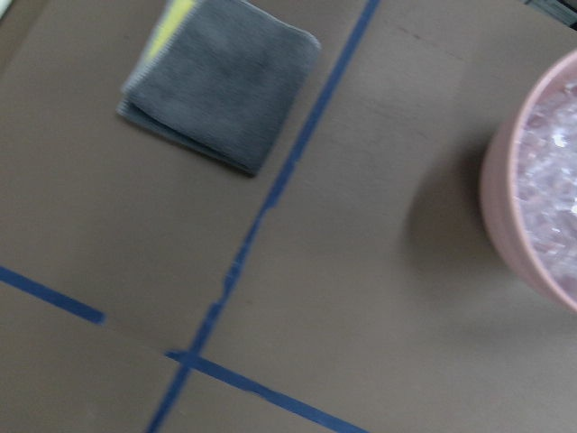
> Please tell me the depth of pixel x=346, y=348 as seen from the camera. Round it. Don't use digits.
thirteen inches
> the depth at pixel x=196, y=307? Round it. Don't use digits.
thirteen inches
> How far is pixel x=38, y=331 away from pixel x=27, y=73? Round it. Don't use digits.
eight inches
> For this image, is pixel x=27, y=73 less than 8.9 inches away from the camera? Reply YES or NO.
NO
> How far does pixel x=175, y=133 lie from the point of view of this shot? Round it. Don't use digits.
thirteen inches
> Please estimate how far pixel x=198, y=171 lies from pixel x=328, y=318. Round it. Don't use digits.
six inches
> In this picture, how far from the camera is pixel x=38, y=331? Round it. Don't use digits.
twelve inches
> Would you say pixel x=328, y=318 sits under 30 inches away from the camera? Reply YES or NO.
YES
